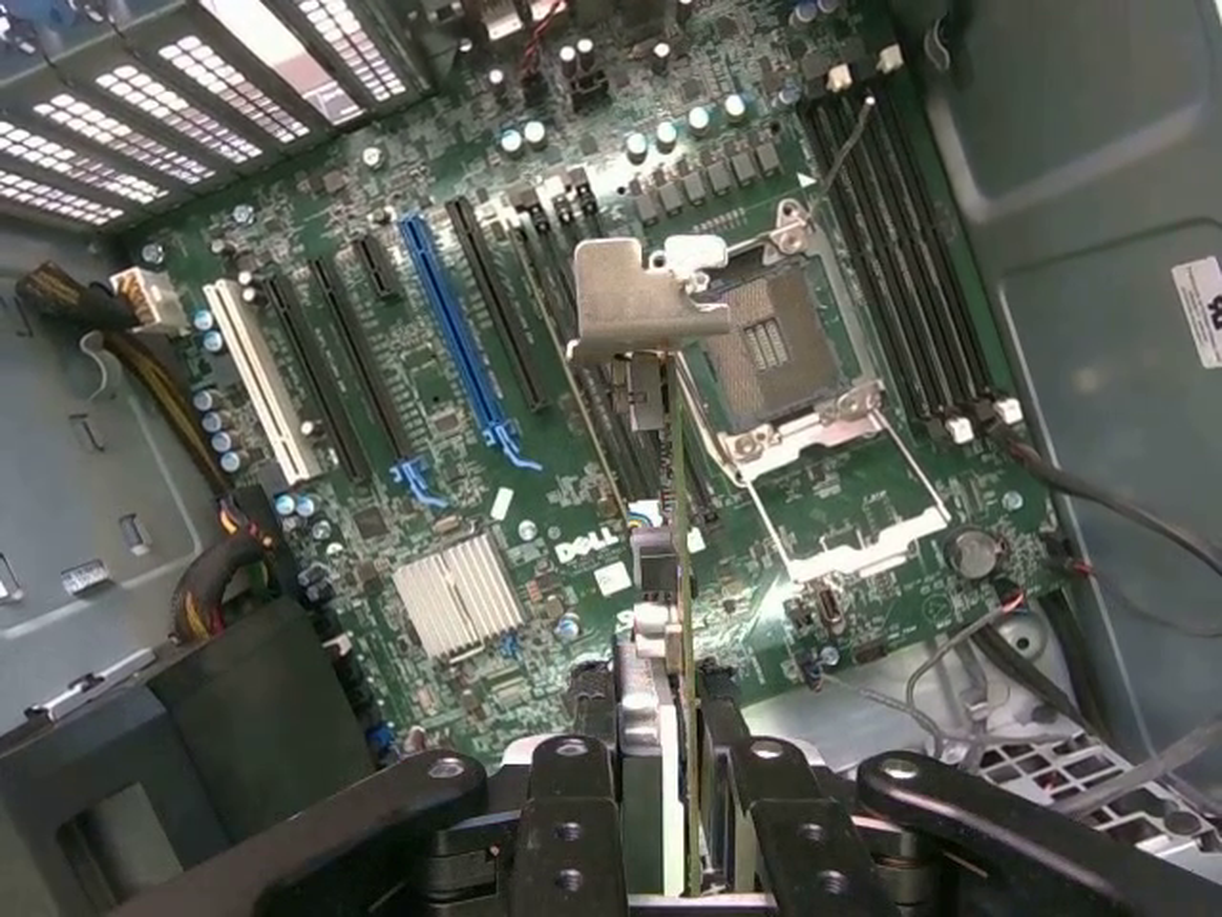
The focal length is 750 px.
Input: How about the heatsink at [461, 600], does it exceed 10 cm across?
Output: No.
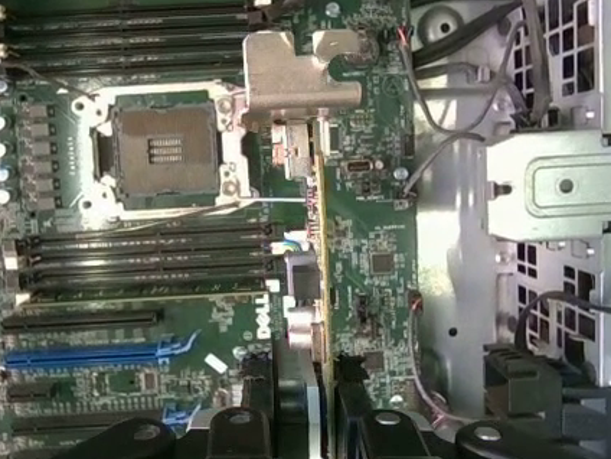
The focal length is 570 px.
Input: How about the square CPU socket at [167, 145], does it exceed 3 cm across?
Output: Yes.
